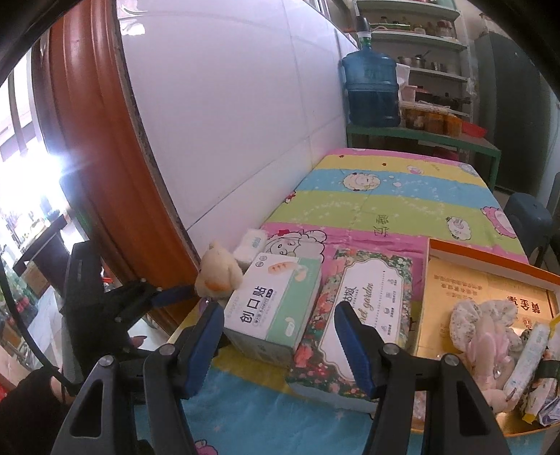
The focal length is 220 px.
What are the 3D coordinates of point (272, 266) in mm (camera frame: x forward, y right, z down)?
(209, -7, 37)

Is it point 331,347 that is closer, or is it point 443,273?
point 331,347

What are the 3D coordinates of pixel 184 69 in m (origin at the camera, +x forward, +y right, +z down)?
(0.218, -0.125, -0.212)

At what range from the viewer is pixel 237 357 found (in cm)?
20.1

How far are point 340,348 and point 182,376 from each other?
0.381ft

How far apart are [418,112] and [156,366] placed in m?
1.189

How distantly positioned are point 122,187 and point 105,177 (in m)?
0.023

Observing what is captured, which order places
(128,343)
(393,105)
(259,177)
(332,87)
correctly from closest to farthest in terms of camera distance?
(128,343) < (259,177) < (332,87) < (393,105)

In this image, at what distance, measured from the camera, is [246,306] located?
17.5 centimetres

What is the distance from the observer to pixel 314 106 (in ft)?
1.958

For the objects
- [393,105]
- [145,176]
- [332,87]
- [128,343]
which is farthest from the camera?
[393,105]

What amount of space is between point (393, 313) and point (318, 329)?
6.3cm

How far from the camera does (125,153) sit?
0.184m

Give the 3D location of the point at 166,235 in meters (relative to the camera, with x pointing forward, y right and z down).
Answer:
(0.249, -0.141, 0.008)

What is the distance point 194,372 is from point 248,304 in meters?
0.110

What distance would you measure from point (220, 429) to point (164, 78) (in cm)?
38.4

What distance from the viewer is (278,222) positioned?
0.395m

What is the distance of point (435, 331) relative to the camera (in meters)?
0.171

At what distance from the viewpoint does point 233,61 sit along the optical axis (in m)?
0.289

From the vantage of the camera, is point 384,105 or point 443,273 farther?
point 384,105

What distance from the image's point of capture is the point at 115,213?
7.38 inches

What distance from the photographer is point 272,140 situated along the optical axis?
16.91 inches
